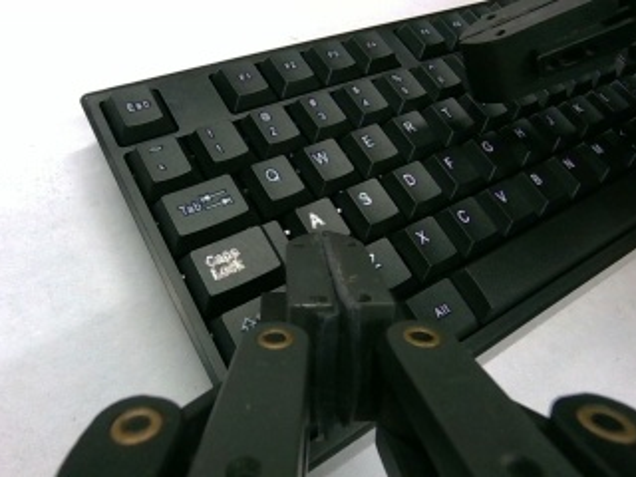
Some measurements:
Please estimate how far the point at (189, 28) lies from the keyboard seen at (382, 150). Answer in mm. A rough figure will do.
Answer: 107mm.
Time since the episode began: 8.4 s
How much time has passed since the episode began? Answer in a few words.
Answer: 8.4 s
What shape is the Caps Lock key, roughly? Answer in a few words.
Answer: Roughly rectangular
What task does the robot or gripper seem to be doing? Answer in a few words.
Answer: Pressing keys on a keyboard
please estimate depth for the keyboard seen at (382, 150)
Answer in mm. A rough figure will do.
Answer: 148mm.
Please compare the point at (8, 177) and the point at (621, 130) and say which is nearer to the camera.
Answer: The point at (8, 177).
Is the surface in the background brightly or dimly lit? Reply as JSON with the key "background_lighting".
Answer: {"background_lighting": "bright"}
How far is the point at (104, 110) from the point at (549, 384)? Answer in mm. A rough figure will do.
Answer: 168mm.
